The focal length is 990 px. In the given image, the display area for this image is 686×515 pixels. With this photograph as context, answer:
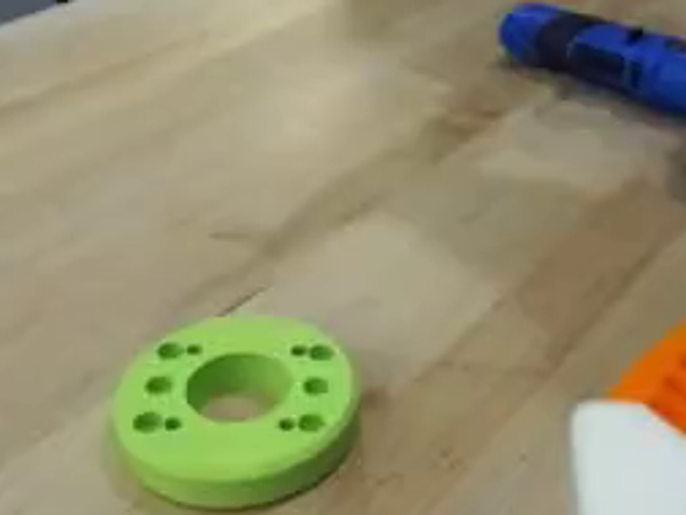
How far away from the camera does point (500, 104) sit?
0.606m

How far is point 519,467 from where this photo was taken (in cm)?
37.0

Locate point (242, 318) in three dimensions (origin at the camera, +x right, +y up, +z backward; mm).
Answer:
(-39, -25, -417)

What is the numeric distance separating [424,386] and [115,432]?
0.393ft

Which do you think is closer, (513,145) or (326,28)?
(513,145)

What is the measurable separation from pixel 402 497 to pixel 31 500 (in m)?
0.130

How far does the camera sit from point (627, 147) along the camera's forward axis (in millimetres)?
562

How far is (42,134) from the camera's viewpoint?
58.1 cm

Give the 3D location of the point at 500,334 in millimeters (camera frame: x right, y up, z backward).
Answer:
(70, -34, -433)

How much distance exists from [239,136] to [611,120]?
0.220m

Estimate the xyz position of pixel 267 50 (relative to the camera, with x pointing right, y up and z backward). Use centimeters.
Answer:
(-4.6, 13.5, -66.9)

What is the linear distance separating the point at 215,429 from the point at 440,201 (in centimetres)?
20.3

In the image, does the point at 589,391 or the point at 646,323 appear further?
the point at 646,323

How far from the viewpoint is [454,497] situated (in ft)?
1.179

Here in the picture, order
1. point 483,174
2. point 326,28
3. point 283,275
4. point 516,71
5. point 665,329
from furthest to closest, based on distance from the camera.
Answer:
point 326,28 > point 516,71 > point 483,174 > point 283,275 > point 665,329

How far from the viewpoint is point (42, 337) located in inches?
17.42

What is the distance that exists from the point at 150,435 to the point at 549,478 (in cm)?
14.6

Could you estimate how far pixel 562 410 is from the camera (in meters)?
0.393

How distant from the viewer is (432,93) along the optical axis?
619 millimetres

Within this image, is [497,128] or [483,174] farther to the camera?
[497,128]

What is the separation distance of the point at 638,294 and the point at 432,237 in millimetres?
107

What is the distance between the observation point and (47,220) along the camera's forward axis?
1.681ft

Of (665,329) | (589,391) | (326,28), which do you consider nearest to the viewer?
(589,391)
